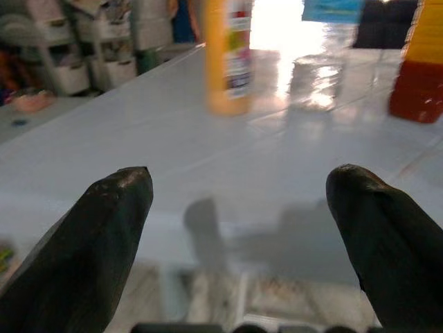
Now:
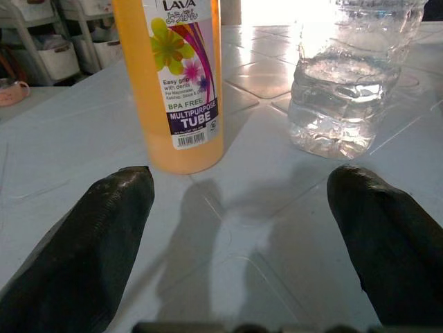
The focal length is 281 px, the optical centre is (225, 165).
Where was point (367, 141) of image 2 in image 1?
[332, 101]
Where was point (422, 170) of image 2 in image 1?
[362, 116]
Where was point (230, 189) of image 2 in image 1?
[256, 121]
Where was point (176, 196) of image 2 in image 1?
[227, 124]
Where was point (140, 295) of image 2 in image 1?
[222, 150]
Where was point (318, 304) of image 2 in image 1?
[305, 151]
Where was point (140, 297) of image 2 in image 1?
[222, 151]
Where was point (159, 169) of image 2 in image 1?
[214, 114]
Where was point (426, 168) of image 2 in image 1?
[364, 115]
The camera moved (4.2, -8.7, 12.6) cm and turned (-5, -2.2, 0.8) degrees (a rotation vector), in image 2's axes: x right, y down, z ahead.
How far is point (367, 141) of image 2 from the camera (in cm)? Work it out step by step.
Same point in image 1: (332, 101)
Lens distortion: small
Without the rotation = (332, 101) rotated by (5, 2.2, -0.8) degrees = (346, 72)
Parallax in y = 72 - 141 = -69 px
Pixels from centre = 72 - 165 = -93 px
Depth = (focal length × move down - pixels from centre × move ahead) / parallax = (281 × (-8.7) - (-93) × 12.6) / (-69) = (-2444.7 - (-1171.8)) / (-69) = -1272.9 / (-69) = 18.4 cm
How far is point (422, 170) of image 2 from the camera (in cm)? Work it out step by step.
Same point in image 1: (362, 116)
Lens distortion: small
Without the rotation = (362, 116) rotated by (5, 2.2, -0.8) degrees = (378, 87)
Parallax in y = 87 - 170 = -83 px
Pixels from centre = 87 - 165 = -78 px
Depth = (focal length × move down - pixels from centre × move ahead) / parallax = (281 × (-8.7) - (-78) × 12.6) / (-83) = (-2444.7 - (-982.8)) / (-83) = -1461.9 / (-83) = 17.6 cm
